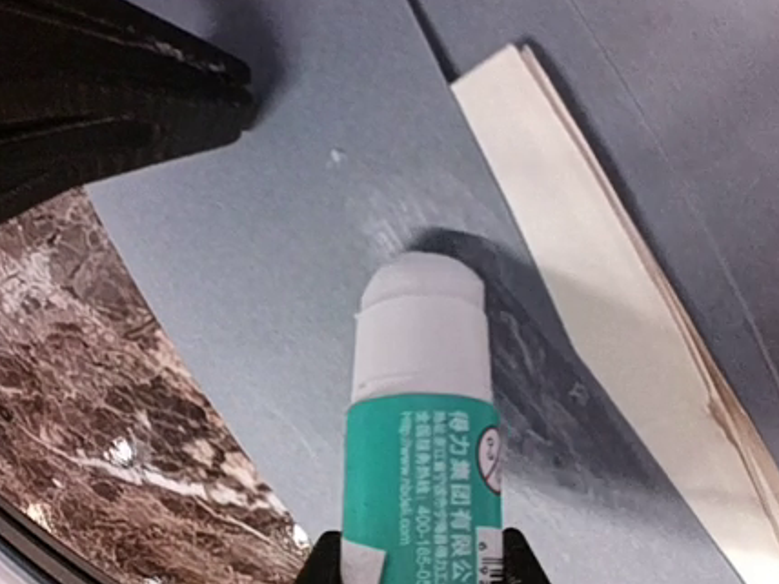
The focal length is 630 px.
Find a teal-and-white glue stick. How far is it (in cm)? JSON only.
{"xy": [421, 515], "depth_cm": 7.3}
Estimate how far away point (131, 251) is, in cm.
13.4
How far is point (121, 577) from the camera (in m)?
0.195
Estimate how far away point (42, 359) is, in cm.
16.6
